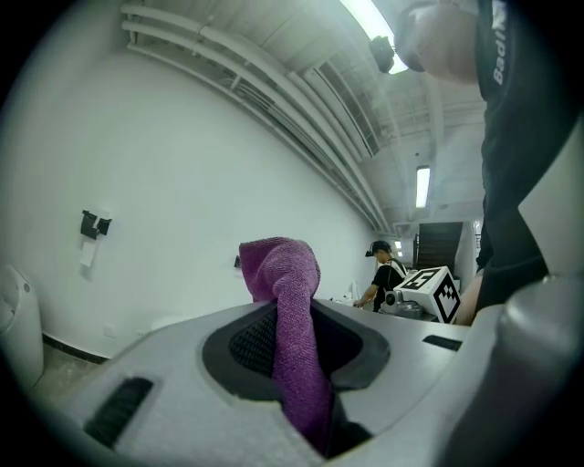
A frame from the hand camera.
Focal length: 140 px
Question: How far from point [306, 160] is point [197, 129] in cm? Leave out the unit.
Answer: 131.7

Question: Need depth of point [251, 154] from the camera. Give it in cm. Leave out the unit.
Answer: 117.7

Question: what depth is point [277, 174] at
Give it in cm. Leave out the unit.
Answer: 139.4

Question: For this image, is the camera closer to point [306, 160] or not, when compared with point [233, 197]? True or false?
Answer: False

